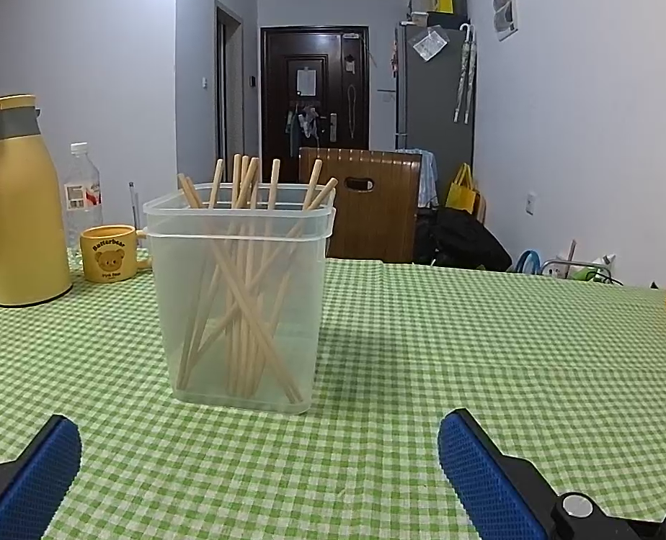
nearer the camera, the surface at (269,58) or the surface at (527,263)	surface at (527,263)
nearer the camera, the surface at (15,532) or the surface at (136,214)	surface at (15,532)
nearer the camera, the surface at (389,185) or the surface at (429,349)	surface at (429,349)
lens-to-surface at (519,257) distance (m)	2.03
